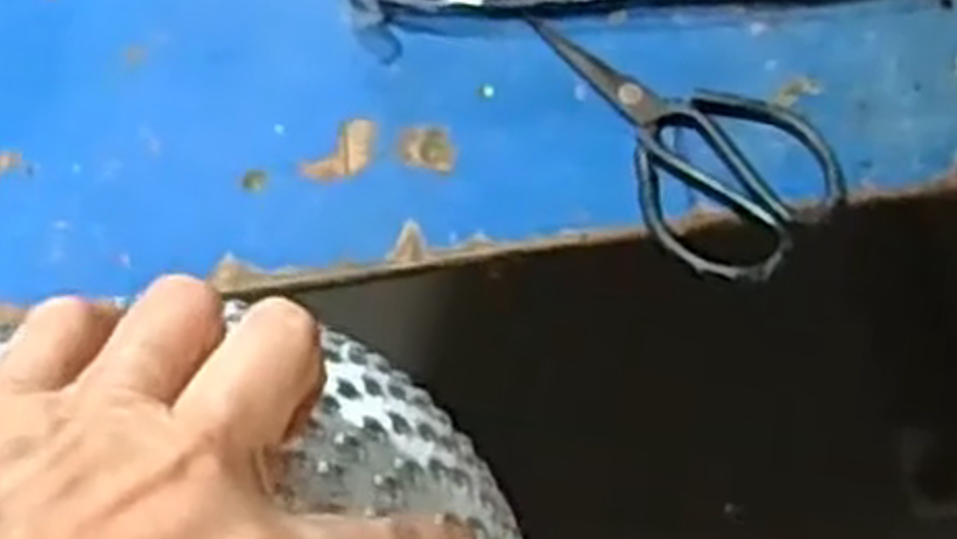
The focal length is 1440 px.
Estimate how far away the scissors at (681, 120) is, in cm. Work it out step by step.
Edge pixels: (532, 32), (828, 143)
Real span across the line of sight ≈ 15.8 cm
Span in the image = √((828 - 532)² + (143 - 32)²) = 316 px
Distance = focal length · real span / span in the image = 1440 · 15.8 / 316 = 72.0 cm
